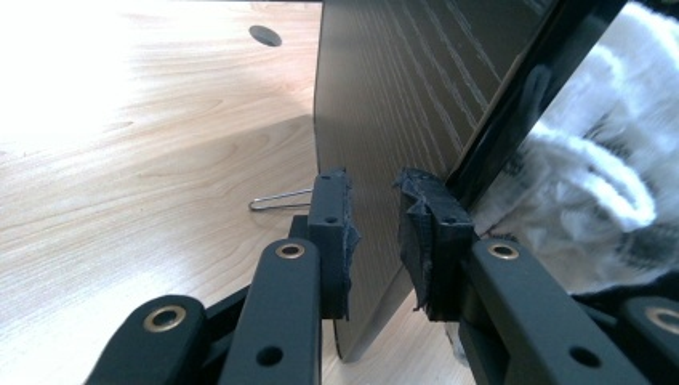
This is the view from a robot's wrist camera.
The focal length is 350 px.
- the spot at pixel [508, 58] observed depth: 0.067 meters
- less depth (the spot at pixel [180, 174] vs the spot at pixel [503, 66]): The spot at pixel [503, 66]
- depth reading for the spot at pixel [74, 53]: 0.332 meters
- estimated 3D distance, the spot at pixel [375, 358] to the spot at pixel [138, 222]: 0.218 meters
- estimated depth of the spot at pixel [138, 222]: 0.266 meters
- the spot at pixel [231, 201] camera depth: 0.314 meters
